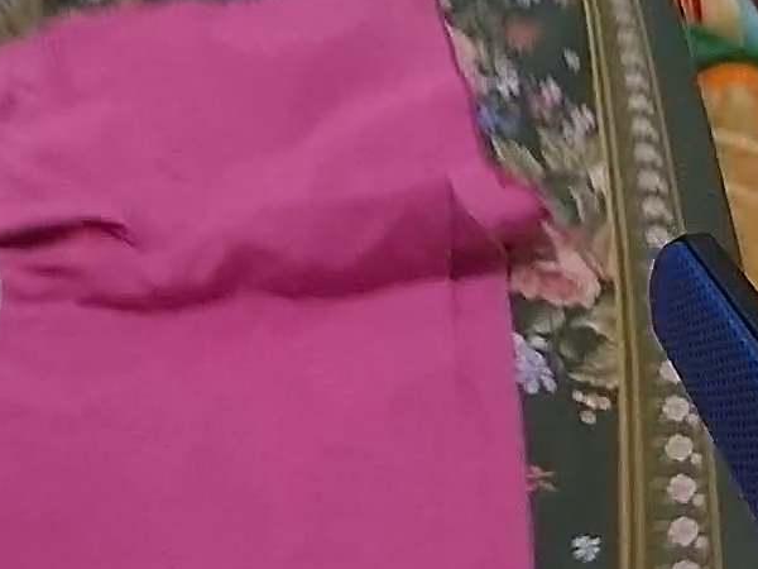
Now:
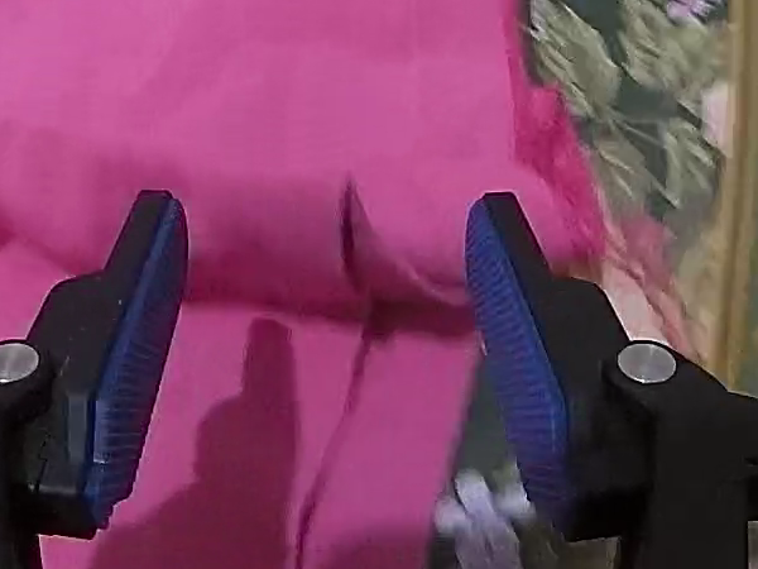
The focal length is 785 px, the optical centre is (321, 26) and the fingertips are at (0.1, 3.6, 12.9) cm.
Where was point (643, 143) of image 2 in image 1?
[561, 196]
